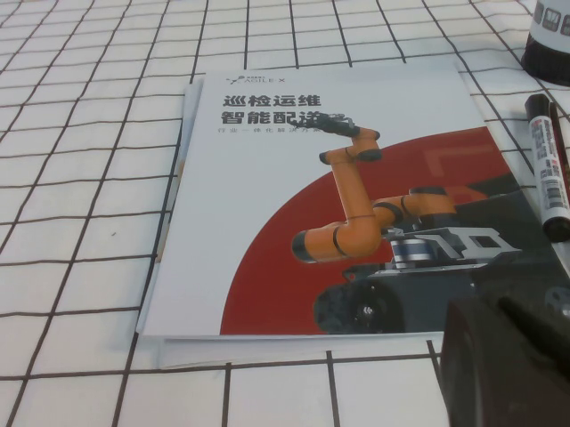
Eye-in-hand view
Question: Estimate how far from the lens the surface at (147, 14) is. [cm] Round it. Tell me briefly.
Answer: The distance between the lens and the surface at (147, 14) is 62 cm.

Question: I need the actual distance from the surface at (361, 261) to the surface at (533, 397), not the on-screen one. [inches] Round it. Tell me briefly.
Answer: distance from the surface at (361, 261) to the surface at (533, 397) is roughly 9 in

